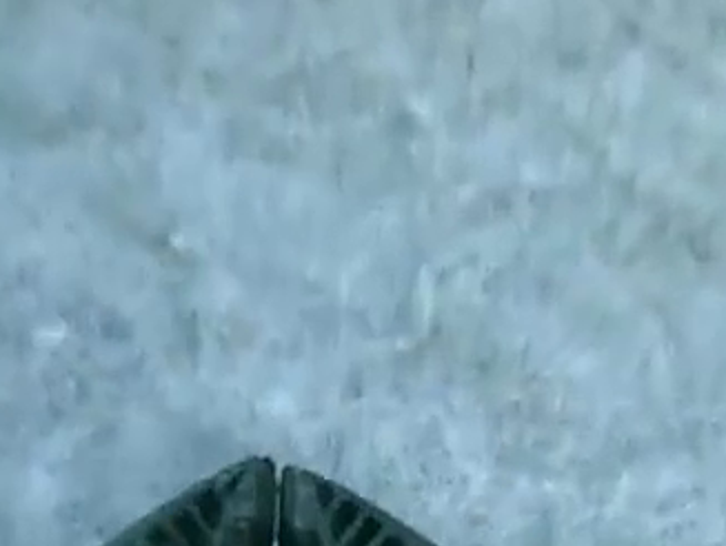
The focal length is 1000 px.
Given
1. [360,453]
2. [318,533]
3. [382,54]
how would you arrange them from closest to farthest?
[318,533] → [360,453] → [382,54]

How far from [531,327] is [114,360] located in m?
0.07

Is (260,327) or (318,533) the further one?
(260,327)

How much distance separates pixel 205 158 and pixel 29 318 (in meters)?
0.04

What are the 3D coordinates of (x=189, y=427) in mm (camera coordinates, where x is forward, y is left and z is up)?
(153, 27, -24)

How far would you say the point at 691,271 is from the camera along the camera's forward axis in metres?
0.17

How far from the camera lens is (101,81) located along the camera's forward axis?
169 millimetres

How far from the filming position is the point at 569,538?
0.15 metres

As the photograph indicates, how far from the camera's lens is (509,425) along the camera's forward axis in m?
0.16

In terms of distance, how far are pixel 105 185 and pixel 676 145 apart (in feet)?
0.32

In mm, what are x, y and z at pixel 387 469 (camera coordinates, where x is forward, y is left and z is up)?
(153, -4, -30)

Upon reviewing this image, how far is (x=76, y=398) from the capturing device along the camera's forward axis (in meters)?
0.15

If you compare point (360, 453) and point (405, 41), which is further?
point (405, 41)

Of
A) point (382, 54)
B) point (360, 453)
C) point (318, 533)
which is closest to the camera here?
point (318, 533)

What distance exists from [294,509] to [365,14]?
3.73 inches

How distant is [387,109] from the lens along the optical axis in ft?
0.56

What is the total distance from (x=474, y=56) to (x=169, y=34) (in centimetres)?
5.3

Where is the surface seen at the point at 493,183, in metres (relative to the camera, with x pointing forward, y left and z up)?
(0.169, -0.022, 0.015)

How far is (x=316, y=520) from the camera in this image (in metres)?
0.11

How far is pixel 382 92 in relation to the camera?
0.565 ft

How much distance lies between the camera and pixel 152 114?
16.8 centimetres

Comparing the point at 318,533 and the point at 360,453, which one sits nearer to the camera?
the point at 318,533
